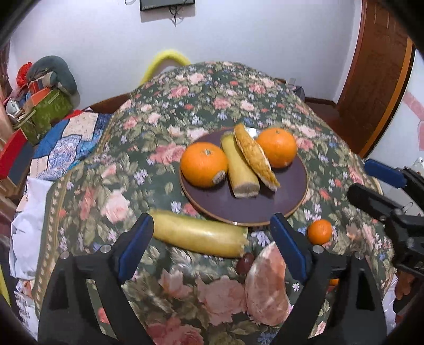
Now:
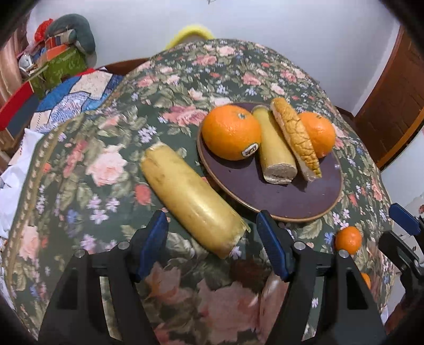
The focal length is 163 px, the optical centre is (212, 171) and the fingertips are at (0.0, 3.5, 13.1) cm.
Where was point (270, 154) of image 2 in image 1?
[235, 176]
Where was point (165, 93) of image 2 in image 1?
[148, 137]
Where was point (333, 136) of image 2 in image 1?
[293, 145]
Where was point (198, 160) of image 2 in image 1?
[183, 191]
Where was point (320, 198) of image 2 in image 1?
[288, 200]
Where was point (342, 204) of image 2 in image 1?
[312, 201]
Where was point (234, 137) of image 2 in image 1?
[204, 170]
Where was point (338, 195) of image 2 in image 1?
[304, 194]
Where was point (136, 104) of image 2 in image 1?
[127, 151]
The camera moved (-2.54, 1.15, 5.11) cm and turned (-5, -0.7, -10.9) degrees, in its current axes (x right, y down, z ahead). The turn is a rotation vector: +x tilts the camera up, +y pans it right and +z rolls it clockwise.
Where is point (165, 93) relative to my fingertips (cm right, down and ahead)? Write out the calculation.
Same point in image 1: (148, 137)
Lens distortion: too large to triangulate
Depth by eye ≈ 21.9 cm
Right of the camera ≈ -7.1 cm
Down from the camera ≈ -11.7 cm
From the fingertips = (right, down, depth) - fingertips = (-7.1, -11.7, 21.9) - (0.0, 3.5, 13.1) = (-7.1, -15.2, 8.8) cm
If I closed now, would that point be between the fingertips? no
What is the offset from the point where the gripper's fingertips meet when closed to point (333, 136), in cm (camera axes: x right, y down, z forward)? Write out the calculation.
Same point in image 1: (293, 145)
Lens distortion: too large to triangulate
Depth by eye ≈ 16.6 cm
Right of the camera ≈ 15.8 cm
Down from the camera ≈ -4.6 cm
From the fingertips = (right, down, depth) - fingertips = (15.8, -4.6, 16.6) - (0.0, 3.5, 13.1) = (15.8, -8.1, 3.5) cm
If I closed now, would that point be between the fingertips? no
